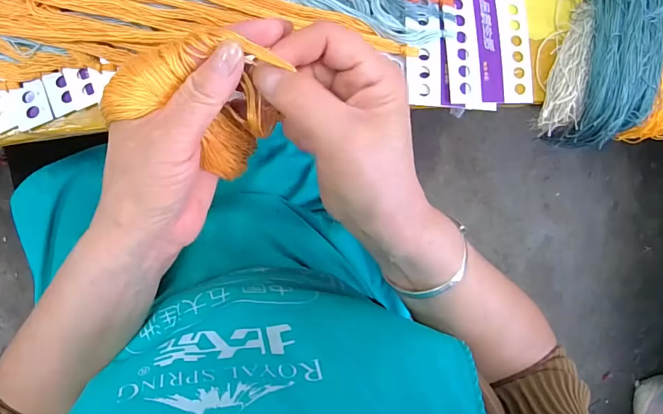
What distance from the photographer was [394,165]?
22.6cm

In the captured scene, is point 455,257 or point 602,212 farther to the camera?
point 602,212

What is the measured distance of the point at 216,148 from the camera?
0.804ft

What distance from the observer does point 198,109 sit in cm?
20.4

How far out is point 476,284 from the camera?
278mm

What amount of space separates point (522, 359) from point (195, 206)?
0.843 feet

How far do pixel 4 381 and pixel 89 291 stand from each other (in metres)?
0.125

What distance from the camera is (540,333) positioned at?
0.305 meters

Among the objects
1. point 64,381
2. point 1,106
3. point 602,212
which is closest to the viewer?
point 64,381

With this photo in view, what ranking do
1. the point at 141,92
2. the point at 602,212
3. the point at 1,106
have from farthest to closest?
the point at 602,212 → the point at 1,106 → the point at 141,92

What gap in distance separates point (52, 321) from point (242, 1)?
0.249 meters

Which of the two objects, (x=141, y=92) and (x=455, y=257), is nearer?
(x=141, y=92)

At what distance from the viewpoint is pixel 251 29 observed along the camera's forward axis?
21.1 centimetres

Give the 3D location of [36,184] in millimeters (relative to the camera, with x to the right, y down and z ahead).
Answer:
(-338, -24, 436)

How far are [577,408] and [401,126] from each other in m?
0.240

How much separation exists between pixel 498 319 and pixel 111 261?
0.247 metres

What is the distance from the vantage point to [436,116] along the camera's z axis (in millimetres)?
1031

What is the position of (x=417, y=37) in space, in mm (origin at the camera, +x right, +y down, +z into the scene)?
(66, -122, 308)

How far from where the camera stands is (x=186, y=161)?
0.207m

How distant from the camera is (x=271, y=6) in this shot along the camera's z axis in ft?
0.948

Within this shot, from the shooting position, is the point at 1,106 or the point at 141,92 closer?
the point at 141,92

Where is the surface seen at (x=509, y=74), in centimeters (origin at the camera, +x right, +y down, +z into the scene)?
(15.2, -10.6, 34.0)

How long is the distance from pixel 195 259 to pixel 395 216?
20.3cm
